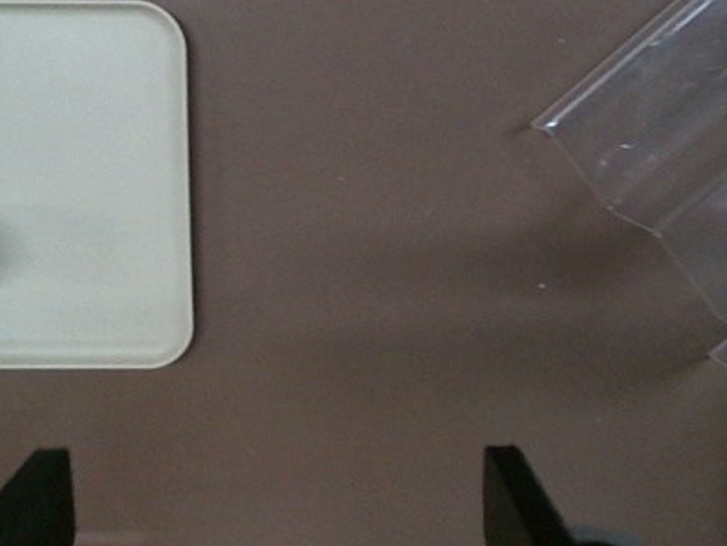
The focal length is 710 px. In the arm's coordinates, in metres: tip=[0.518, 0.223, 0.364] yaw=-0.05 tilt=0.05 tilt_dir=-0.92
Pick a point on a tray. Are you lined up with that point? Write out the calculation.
Tray: pixel (81, 174)
Spot straight below the gripper: (299, 199)
Error right in the image: about -0.158 m
Error up in the image: about 0.023 m
Image right, in the arm's axes = (cos(yaw), sin(yaw)) = (cos(-0.05), sin(-0.05)) = (0.999, -0.050)
Image up, in the arm's axes = (-sin(yaw), cos(yaw)) = (0.050, 0.999)
Move = error right * image right + error up * image up = -0.158 * (0.999, -0.050) + 0.023 * (0.050, 0.999) = (-0.157, 0.031) m
Target = tip + move = (0.518, 0.223) + (-0.157, 0.031) = (0.361, 0.254) m
Distance to move = sqrt((-0.157)^2 + 0.031^2) = 0.160 m
Lined up (within 0.02 m)? 0.160 >= 0.02, so no
